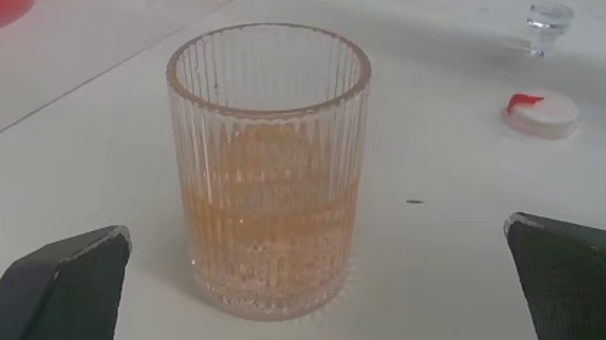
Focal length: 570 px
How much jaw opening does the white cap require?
3.8cm.
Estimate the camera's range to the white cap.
31.6cm.
